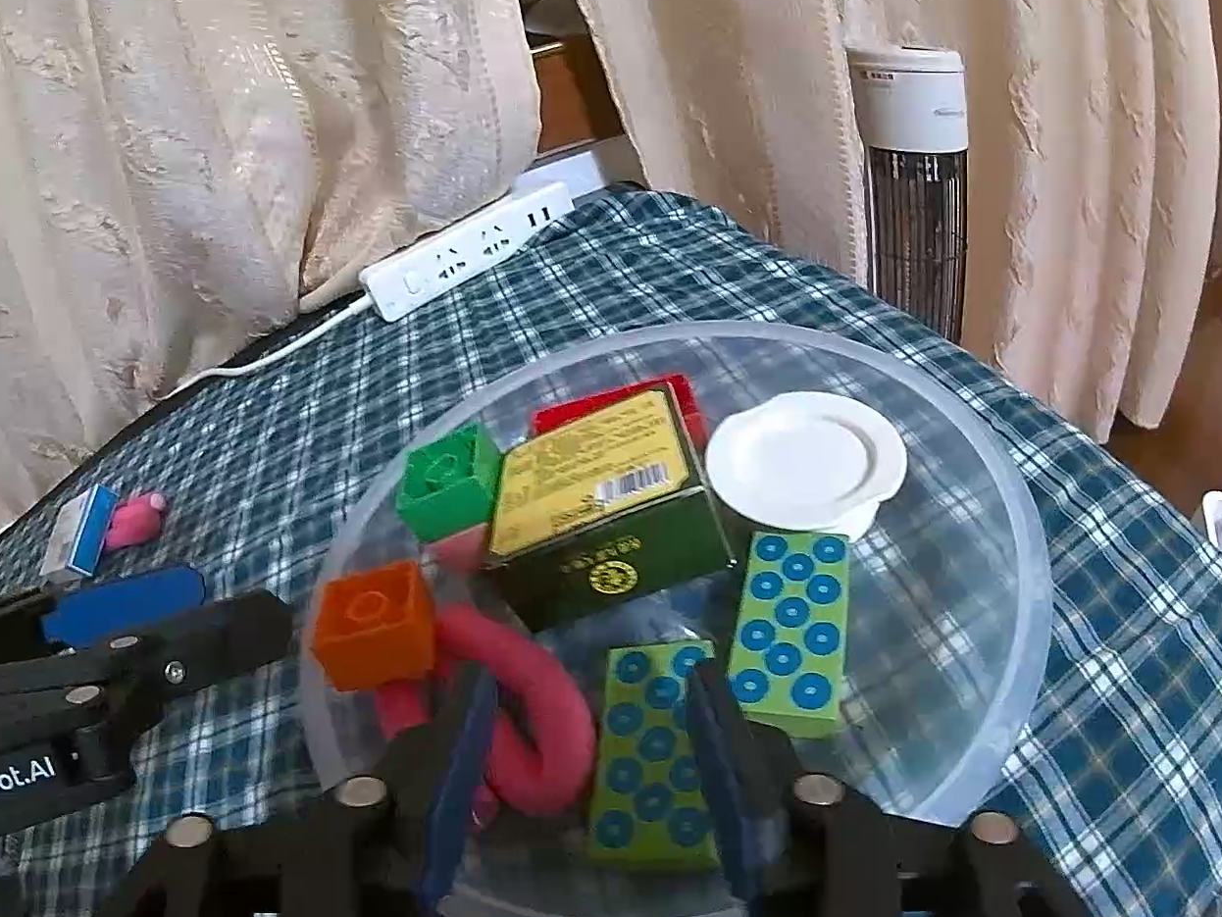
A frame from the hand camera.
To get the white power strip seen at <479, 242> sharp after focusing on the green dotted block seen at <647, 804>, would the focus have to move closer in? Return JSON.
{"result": "no"}
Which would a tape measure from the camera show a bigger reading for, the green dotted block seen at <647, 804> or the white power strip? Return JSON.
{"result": "the white power strip"}
